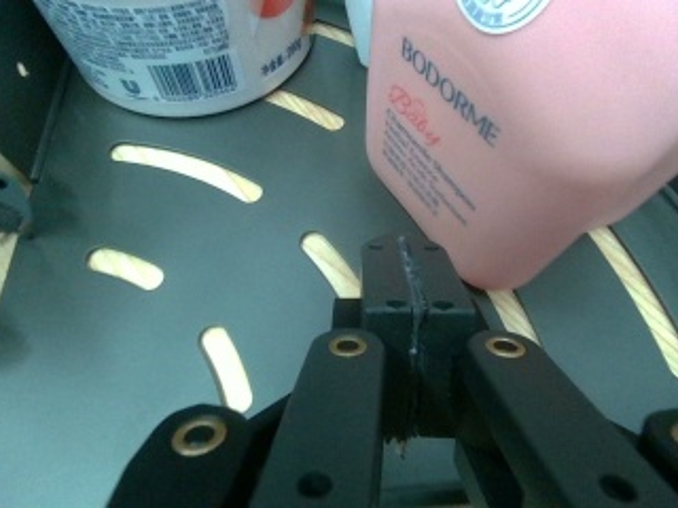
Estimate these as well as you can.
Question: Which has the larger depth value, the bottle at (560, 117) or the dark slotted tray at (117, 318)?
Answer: Between the dark slotted tray at (117, 318) and the bottle at (560, 117), the one that lies farther from the camera is the dark slotted tray.

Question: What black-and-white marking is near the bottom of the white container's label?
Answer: There is a barcode made of vertical lines.

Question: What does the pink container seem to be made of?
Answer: It seems to be made of plastic.

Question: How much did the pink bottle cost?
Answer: I can't tell the price of the pink bottle from this photo.

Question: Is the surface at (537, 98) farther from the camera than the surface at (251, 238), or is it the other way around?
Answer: Comparing how far the surface at (537, 98) and the surface at (251, 238) are from the camera, the farther is the surface at (251, 238).

